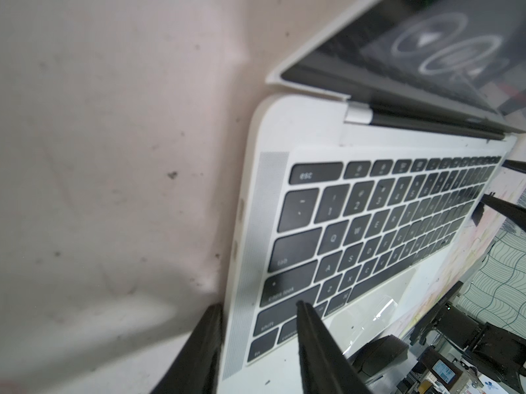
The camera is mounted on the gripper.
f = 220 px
fingertip-to-laptop lateral offset:
4.8 cm to the right
depth to the laptop:
9.0 cm
